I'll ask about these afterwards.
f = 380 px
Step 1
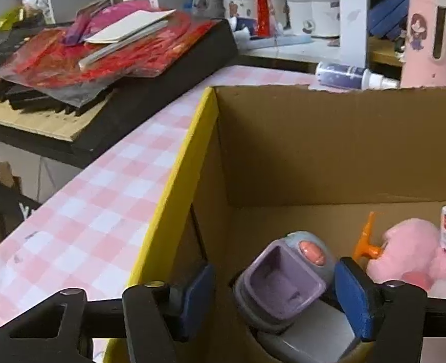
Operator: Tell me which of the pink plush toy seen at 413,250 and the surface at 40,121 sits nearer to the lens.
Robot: The pink plush toy seen at 413,250.
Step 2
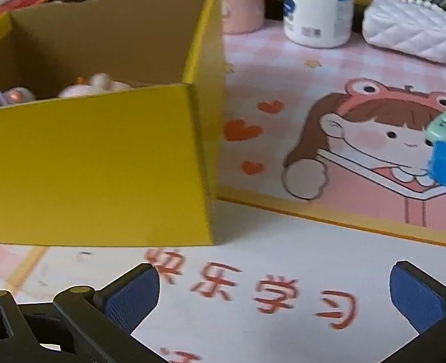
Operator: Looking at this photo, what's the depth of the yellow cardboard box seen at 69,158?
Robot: 0.198 metres.
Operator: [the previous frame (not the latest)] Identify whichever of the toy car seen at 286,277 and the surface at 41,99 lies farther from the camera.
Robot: The surface at 41,99.
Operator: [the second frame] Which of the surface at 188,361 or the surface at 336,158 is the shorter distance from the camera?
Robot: The surface at 188,361.
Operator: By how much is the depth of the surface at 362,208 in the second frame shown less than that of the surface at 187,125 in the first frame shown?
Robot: 0.211 metres.
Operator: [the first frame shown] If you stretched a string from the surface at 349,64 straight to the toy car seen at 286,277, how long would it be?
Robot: 0.414 metres.
